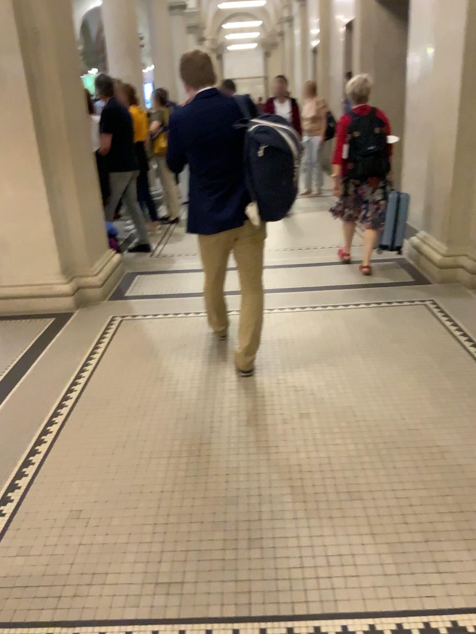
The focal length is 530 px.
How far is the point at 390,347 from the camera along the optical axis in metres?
3.27

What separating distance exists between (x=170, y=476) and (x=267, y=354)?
120cm

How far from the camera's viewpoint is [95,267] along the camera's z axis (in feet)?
14.9

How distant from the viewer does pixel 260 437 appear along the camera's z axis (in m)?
2.48

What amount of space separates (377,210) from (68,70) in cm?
268

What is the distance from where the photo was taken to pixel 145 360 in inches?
130

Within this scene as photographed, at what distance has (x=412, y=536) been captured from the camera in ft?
6.12

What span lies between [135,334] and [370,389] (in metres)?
1.68

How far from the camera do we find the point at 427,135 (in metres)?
4.39

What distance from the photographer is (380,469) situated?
2206 millimetres

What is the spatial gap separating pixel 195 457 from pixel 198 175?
1.42 m

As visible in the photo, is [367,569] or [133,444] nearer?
[367,569]

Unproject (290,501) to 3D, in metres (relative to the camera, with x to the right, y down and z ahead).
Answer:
(0.20, 0.72, 2.07)

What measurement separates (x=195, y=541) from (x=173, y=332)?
195 centimetres

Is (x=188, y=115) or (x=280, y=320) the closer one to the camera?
(x=188, y=115)

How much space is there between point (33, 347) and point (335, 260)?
2780mm

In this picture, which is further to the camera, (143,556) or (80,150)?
(80,150)

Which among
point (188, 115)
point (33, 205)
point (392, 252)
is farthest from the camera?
point (392, 252)

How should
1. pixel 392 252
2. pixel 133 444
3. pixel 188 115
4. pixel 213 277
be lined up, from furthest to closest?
1. pixel 392 252
2. pixel 213 277
3. pixel 188 115
4. pixel 133 444

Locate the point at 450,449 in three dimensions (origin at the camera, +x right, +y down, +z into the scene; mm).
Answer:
(915, 573, 2293)

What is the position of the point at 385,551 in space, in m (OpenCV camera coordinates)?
(0.50, 0.80, 1.81)

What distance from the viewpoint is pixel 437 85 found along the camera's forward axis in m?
4.13

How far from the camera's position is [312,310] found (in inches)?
154
